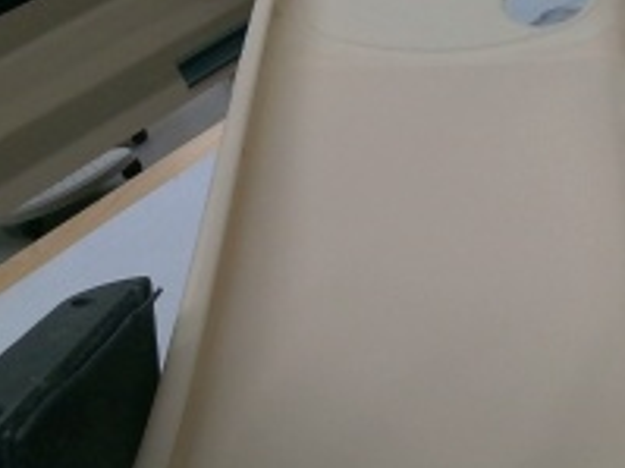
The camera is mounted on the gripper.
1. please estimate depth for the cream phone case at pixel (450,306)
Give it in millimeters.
100 mm.
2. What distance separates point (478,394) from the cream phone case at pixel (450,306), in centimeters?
1.4 cm.
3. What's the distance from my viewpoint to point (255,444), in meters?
0.092 m.
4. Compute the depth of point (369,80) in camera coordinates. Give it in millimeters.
143 mm.
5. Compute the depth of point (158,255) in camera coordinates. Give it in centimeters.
38.3 cm.
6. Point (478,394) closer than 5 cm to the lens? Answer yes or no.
No.
